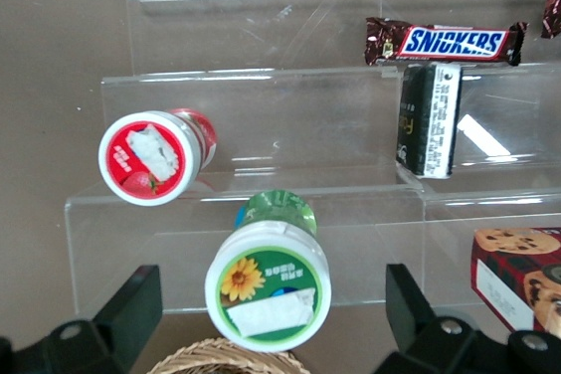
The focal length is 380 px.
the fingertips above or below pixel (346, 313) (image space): above
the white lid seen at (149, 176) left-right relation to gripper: left
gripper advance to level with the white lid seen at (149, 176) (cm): 6.8
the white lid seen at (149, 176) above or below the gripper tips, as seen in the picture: above
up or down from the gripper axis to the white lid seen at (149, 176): up
